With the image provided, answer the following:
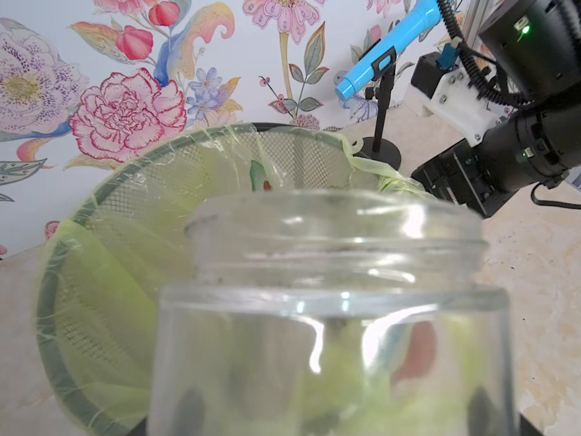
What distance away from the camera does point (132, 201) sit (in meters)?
0.262

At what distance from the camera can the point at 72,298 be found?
0.692ft

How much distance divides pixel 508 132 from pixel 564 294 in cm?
38.3

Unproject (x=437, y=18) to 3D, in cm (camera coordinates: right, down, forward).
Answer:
(23.9, -30.3, 49.4)

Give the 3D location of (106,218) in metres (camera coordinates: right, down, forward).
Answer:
(-0.127, 0.001, 0.246)

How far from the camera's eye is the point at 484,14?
694 mm

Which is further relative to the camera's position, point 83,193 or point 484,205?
point 83,193

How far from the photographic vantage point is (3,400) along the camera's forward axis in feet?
1.400

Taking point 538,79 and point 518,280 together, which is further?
point 518,280

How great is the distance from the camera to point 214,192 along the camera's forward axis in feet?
0.997

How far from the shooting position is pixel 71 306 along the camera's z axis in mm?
208

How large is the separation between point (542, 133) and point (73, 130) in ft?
1.831

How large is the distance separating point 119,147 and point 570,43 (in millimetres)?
558

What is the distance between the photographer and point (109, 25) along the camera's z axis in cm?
43.8

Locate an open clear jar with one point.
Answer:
[327,344]

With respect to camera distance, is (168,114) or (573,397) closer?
(573,397)

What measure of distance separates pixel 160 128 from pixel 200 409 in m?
0.540

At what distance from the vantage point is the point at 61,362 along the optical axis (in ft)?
0.575
